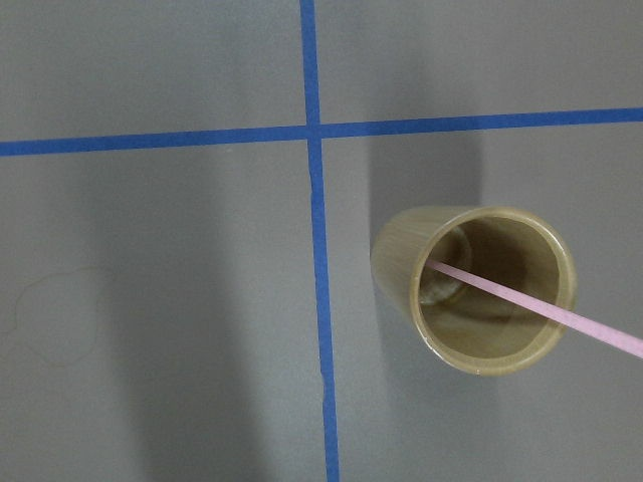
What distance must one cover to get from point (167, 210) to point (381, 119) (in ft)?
0.549

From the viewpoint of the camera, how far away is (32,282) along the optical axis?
0.338 meters

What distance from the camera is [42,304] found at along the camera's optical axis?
1.114 feet

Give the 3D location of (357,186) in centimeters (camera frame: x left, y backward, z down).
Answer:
(-2.5, -33.8, -3.9)

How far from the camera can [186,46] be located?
324 mm

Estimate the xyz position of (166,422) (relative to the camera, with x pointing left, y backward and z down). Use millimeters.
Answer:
(119, -352, 139)

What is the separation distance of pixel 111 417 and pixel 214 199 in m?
0.183

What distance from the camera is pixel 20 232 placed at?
334 millimetres

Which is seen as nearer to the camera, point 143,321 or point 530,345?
point 530,345

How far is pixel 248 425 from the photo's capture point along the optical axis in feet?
1.163

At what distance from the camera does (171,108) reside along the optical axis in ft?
1.076

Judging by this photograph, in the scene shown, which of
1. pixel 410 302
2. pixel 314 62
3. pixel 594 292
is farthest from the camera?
pixel 594 292

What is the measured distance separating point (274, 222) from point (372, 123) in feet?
0.330

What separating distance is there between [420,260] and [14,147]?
295 millimetres

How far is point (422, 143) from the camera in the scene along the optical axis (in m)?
0.337

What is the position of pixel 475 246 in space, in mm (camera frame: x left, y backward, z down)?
(-108, -328, 5)

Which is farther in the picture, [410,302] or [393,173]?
[393,173]

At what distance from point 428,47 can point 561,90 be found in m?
0.102

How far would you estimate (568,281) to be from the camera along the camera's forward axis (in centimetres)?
22.0

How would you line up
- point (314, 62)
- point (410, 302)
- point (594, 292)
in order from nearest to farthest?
point (410, 302) → point (314, 62) → point (594, 292)

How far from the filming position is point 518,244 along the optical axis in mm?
257

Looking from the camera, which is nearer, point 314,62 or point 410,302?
point 410,302

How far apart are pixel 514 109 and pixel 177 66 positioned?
0.243m
